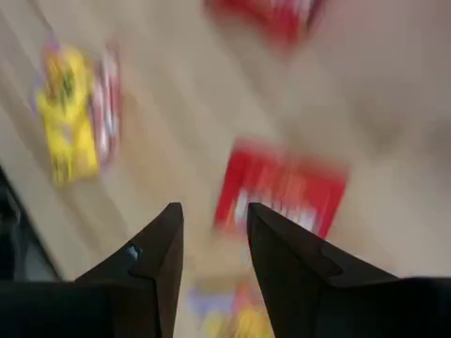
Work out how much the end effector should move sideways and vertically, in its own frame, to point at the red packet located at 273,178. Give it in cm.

4.7 centimetres to the right, then 3.0 centimetres down

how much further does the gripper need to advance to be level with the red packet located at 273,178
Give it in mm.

110 millimetres

